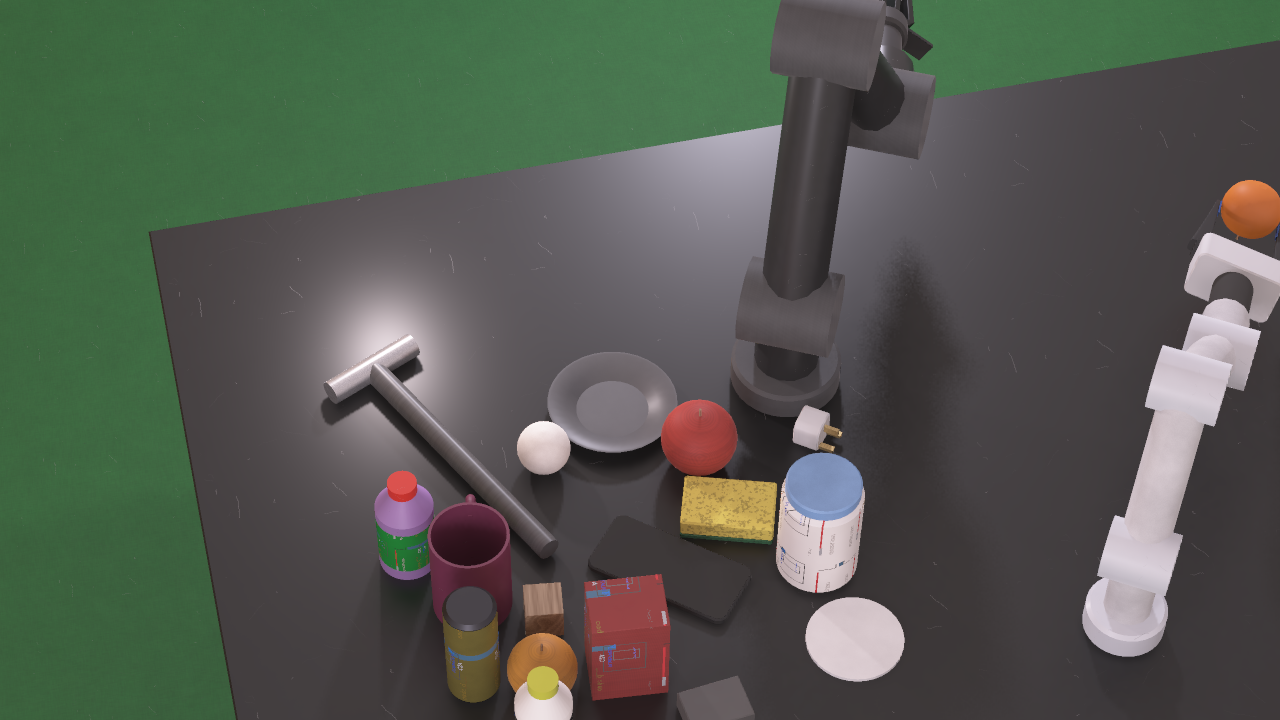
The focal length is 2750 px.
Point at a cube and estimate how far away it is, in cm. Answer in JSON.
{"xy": [543, 609], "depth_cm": 276.7}
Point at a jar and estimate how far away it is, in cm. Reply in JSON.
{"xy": [820, 522], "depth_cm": 273.8}
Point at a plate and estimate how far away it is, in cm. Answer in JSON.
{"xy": [611, 401], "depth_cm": 298.7}
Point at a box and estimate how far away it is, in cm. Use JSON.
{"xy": [627, 637], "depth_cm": 266.6}
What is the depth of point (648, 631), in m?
2.663
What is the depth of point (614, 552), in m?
2.851
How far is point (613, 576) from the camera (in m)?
2.833
